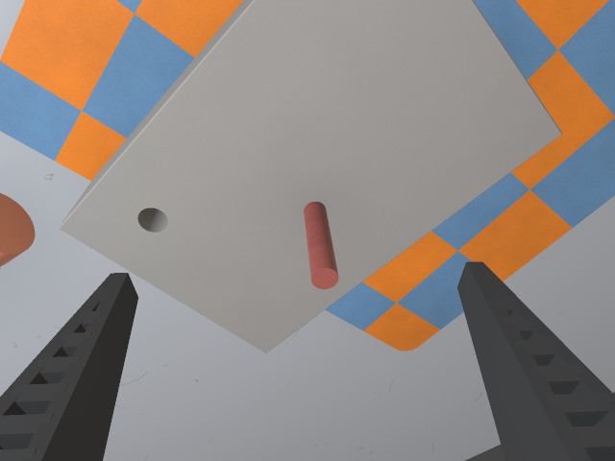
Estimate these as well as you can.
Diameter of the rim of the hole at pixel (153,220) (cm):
1.1cm
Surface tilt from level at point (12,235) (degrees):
90 degrees
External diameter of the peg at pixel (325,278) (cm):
0.9cm
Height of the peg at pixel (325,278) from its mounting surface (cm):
4.1cm
